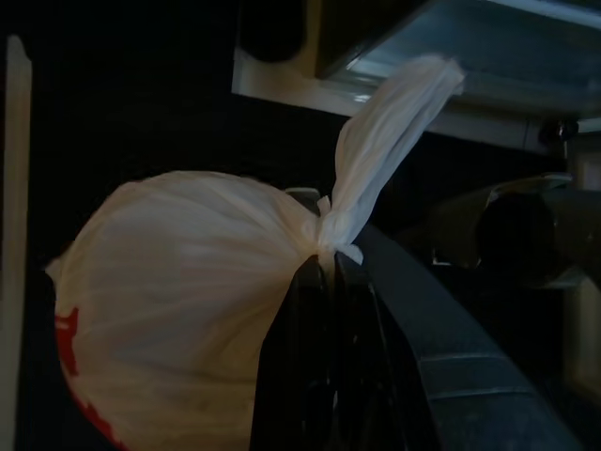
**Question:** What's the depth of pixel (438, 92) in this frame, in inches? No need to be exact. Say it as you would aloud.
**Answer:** Five inches

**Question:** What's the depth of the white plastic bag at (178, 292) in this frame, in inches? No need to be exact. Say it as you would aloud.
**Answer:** Five inches

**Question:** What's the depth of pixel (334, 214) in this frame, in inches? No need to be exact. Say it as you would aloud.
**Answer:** Four inches

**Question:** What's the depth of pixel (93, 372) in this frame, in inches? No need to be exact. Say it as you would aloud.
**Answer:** Four inches

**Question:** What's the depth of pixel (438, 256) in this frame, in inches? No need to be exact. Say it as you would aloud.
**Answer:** Twenty inches

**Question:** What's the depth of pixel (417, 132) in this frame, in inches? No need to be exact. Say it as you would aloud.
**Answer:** Five inches

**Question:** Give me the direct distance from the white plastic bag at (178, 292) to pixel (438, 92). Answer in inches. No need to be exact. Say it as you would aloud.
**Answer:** Four inches

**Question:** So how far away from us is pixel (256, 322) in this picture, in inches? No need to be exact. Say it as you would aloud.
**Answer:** Five inches

